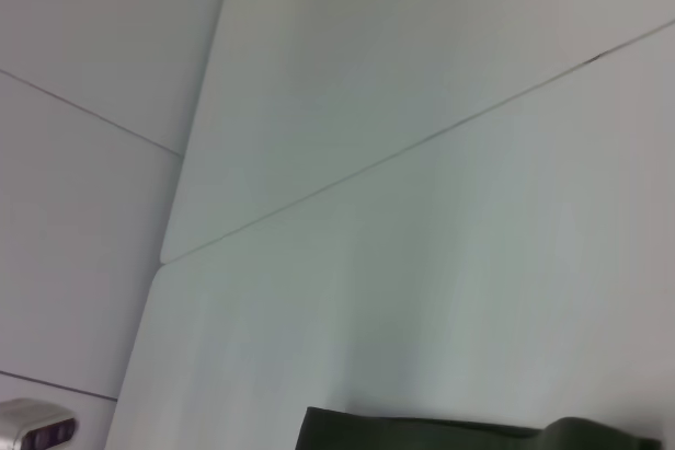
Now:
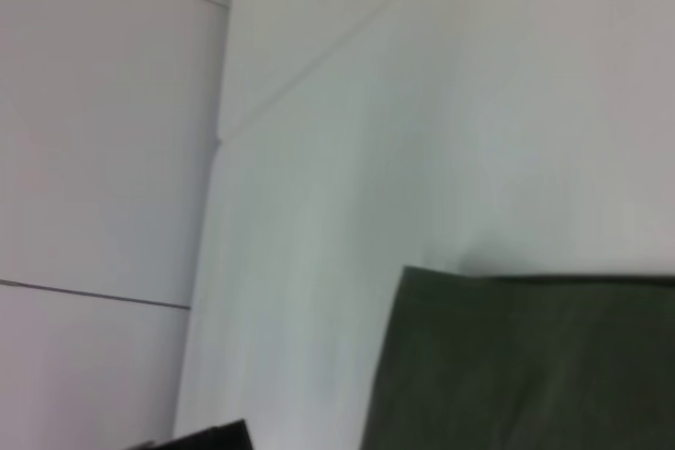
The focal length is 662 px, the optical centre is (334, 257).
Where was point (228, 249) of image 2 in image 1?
[158, 354]
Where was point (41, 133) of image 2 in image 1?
[13, 242]
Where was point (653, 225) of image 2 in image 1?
[415, 385]
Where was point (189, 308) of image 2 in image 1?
[116, 399]
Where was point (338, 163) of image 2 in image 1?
[252, 305]
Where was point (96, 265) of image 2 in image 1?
[42, 356]
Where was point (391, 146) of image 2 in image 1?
[289, 302]
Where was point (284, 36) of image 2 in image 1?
[225, 197]
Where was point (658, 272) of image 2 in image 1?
[413, 412]
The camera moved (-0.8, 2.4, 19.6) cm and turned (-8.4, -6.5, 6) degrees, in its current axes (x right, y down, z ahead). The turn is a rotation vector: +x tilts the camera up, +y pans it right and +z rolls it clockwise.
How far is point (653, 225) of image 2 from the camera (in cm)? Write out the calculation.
In image 1: (415, 385)
Lens distortion: small
With the camera's turn undone = (415, 385) rotated by (8.4, 6.5, -6) degrees = (499, 275)
Disparity in x = 499 - 653 = -154 px
Pixels from centre = 499 - 334 = 165 px
Depth = (focal length * move right - pixels from centre * move ahead) / disparity = (662 * (-0.8) - 165 * 19.6) / (-154) = (-529.6 - 3234) / (-154) = -3763.6 / (-154) = 24.4 cm
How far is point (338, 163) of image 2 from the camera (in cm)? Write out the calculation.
In image 1: (252, 305)
Lens distortion: small
With the camera's turn undone = (252, 305) rotated by (8.4, 6.5, -6) degrees = (328, 212)
Disparity in y = 212 - 163 = 49 px
Pixels from centre = 212 - 257 = -45 px
Depth = (focal length * move down - pixels from centre * move ahead) / disparity = (662 * 2.4 - (-45) * 19.6) / 49 = (1588.8 - (-882)) / 49 = 2470.8 / 49 = 50.4 cm
